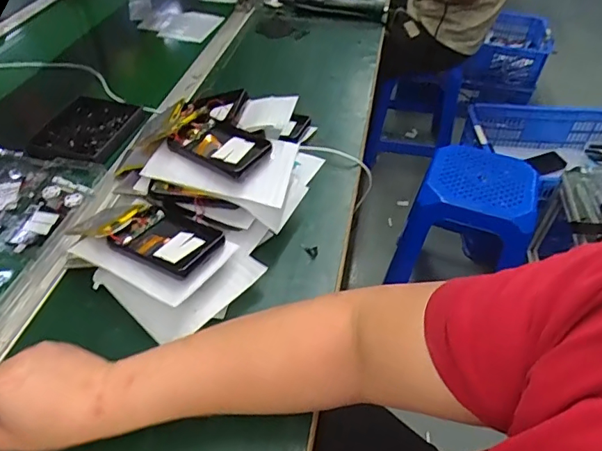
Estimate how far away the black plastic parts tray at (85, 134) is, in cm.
70.9
